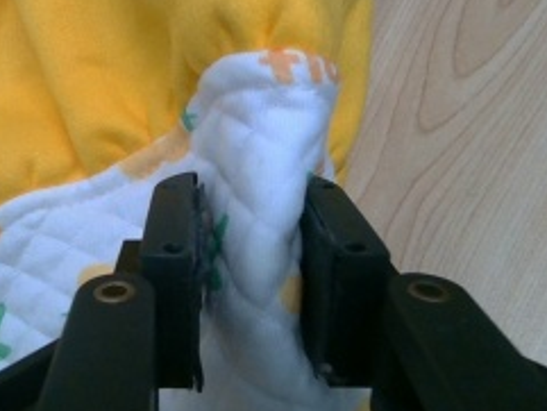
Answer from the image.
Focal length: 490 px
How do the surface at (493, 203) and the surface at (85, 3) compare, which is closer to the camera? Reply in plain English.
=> Of the surface at (85, 3) and the surface at (493, 203), the one nearer the lens is the surface at (85, 3).
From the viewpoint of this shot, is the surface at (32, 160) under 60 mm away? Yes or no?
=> No
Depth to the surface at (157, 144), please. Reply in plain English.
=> By my estimate, the surface at (157, 144) is 113 mm from the camera.
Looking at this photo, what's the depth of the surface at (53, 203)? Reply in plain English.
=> The camera sees the surface at (53, 203) at a depth of 110 mm.
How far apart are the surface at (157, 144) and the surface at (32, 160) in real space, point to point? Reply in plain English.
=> The distance from the surface at (157, 144) to the surface at (32, 160) is 31 mm.
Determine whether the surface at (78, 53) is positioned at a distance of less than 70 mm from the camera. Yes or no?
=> No
